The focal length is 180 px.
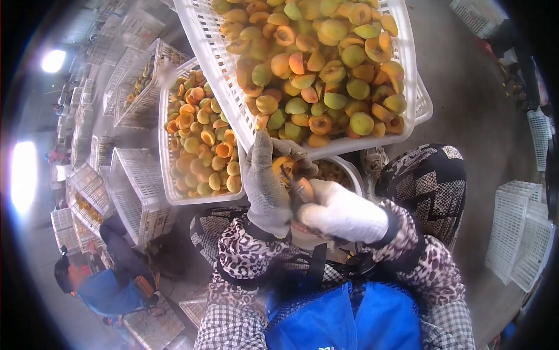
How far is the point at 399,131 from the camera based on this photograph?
0.320 m

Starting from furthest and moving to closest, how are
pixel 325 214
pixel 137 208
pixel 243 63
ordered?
pixel 137 208, pixel 243 63, pixel 325 214

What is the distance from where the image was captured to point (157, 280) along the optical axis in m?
0.799

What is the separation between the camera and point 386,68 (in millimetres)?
241

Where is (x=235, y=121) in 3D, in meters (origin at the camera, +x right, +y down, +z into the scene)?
(-0.096, -0.106, 0.305)

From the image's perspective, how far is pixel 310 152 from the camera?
0.356 m

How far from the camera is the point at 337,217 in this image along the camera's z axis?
19.8 cm

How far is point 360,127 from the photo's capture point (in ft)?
1.010

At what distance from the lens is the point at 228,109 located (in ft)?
0.939

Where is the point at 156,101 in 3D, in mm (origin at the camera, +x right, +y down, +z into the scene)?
(-694, -415, 684)

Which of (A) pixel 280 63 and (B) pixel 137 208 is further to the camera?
(B) pixel 137 208

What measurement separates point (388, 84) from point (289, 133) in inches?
9.47

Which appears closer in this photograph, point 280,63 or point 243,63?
point 280,63

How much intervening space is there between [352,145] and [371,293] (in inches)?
10.79

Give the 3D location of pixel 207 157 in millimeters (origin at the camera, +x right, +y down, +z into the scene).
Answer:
(-237, -67, 488)

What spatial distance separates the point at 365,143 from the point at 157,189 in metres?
0.943

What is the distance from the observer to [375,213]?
0.199 meters

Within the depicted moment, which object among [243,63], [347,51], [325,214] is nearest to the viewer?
[325,214]

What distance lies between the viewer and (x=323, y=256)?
383 millimetres

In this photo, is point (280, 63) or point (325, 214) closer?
point (325, 214)

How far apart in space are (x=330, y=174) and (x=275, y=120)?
0.311 m

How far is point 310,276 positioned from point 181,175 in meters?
0.512

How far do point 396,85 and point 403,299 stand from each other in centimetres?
35.6
